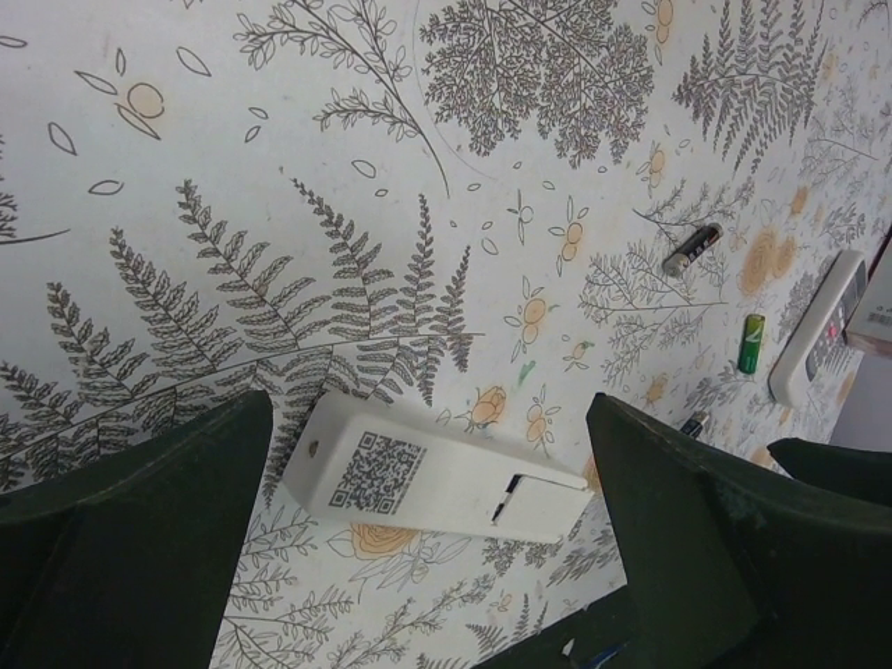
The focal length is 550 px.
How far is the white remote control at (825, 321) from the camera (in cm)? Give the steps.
True span ≈ 13.5 cm
Opposite edges: (780, 401), (863, 256)
Span in pixels = √((863 - 780)² + (401 - 256)²) = 167 px
Depth = focal length · true span / span in pixels = 550 · 13.5 / 167 = 44.5 cm
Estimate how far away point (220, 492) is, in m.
0.12
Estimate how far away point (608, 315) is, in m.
0.26
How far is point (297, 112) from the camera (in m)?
0.14
